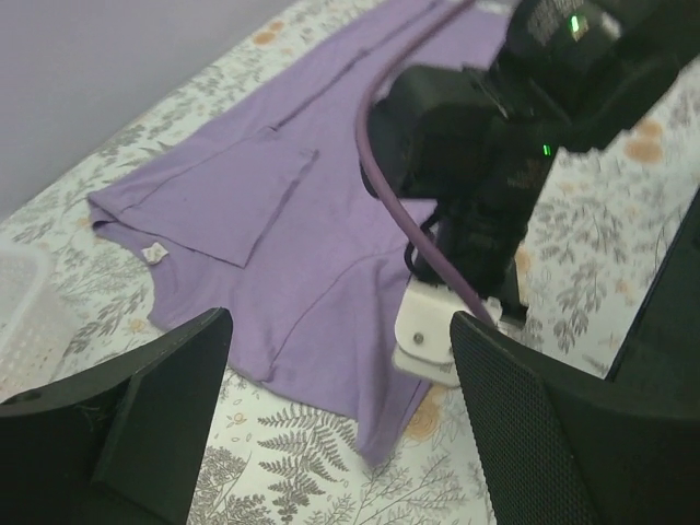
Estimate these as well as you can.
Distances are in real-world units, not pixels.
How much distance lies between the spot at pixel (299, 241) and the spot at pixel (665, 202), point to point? 39.7 cm
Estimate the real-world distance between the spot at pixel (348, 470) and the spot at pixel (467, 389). 26.6 cm
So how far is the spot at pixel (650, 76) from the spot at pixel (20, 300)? 56.3 cm
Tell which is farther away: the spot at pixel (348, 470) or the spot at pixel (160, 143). the spot at pixel (160, 143)
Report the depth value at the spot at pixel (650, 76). 19.1 cm
